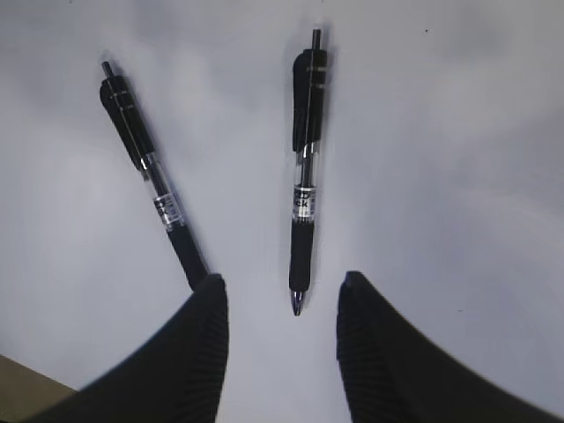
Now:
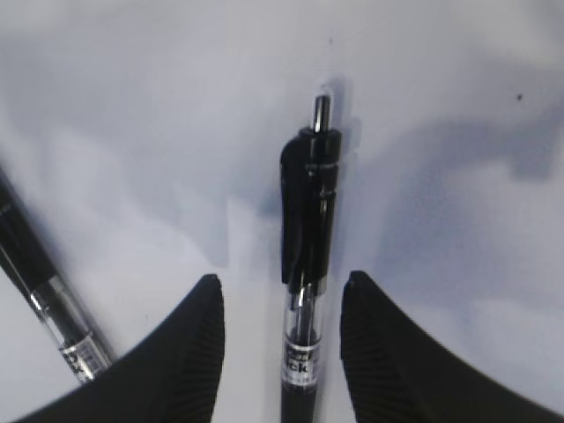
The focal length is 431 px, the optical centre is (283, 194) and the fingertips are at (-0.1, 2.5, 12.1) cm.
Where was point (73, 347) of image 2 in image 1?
[162, 196]
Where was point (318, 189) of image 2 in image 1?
[314, 81]
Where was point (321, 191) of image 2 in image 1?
[315, 83]
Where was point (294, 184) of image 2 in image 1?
[300, 81]
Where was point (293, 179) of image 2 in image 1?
[299, 77]
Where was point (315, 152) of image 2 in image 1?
[313, 60]
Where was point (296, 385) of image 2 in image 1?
[301, 217]
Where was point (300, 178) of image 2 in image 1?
[303, 77]
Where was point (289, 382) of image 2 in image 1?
[296, 215]
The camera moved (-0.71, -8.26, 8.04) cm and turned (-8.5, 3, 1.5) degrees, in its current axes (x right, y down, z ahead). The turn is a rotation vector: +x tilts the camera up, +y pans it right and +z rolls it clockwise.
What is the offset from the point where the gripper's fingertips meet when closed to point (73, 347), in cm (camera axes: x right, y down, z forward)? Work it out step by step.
Same point in image 1: (162, 196)
Lens distortion: small
With the camera's turn undone = (162, 196) rotated by (8.5, -3, -1.5) degrees = (135, 135)
Shift in y = 135 − 347 = -212 px
Pixels from centre = 135 − 194 = -59 px
Depth = (focal length × move down − pixels from centre × move ahead) / shift = (431 × (-8.26) − (-59) × 8.04) / (-212) = (-3560.06 − (-474.36)) / (-212) = -3085.7 / (-212) = 14.6 cm
Right of the camera = (x − centre x) × depth / focal length = (73 − 283) × 14.6 / 431 = -7.1 cm
Down from the camera = (y − centre y) × depth / focal length = (347 − 194) × 14.6 / 431 = 5.2 cm
Offset = (right, down, depth) − fingertips = (-7.1, 5.2, 14.6) − (-0.1, 2.5, 12.1) = (-7.0, 2.7, 2.5) cm
If I closed now, would that point be between the fingertips? no
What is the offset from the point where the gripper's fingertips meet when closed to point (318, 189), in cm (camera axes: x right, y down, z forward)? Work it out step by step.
Same point in image 1: (314, 81)
Lens distortion: small
With the camera's turn undone = (314, 81) rotated by (8.5, -3, -1.5) degrees = (288, 9)
Shift in y = 9 − 189 = -180 px
Pixels from centre = 9 − 194 = -185 px
Depth = (focal length × move down − pixels from centre × move ahead) / shift = (431 × (-8.26) − (-185) × 8.04) / (-180) = (-3560.06 − (-1487.4)) / (-180) = -2072.66 / (-180) = 11.5 cm
Right of the camera = (x − centre x) × depth / focal length = (318 − 283) × 11.5 / 431 = 0.9 cm
Down from the camera = (y − centre y) × depth / focal length = (189 − 194) × 11.5 / 431 = -0.1 cm
Offset = (right, down, depth) − fingertips = (0.9, -0.1, 11.5) − (-0.1, 2.5, 12.1) = (1.0, -2.6, -0.6) cm
If I closed now, would that point be between the fingertips? no
